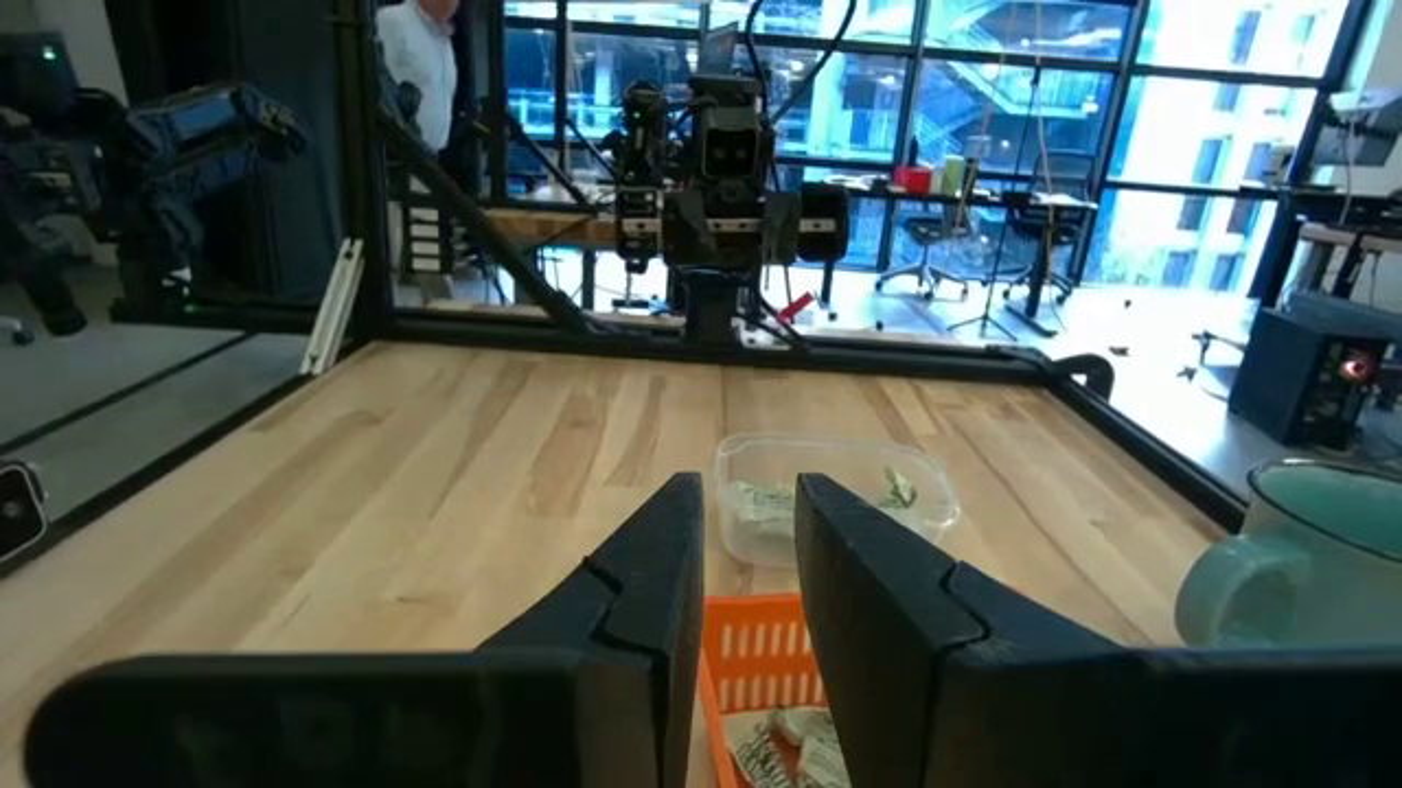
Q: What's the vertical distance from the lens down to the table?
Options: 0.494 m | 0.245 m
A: 0.245 m
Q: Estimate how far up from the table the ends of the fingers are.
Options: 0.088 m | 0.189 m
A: 0.189 m
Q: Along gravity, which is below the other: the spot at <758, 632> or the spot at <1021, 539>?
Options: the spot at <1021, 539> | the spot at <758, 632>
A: the spot at <1021, 539>
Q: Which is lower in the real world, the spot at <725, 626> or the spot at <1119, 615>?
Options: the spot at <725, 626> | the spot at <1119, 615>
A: the spot at <1119, 615>
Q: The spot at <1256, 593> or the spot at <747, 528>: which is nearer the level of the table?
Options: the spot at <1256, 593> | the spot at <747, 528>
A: the spot at <747, 528>
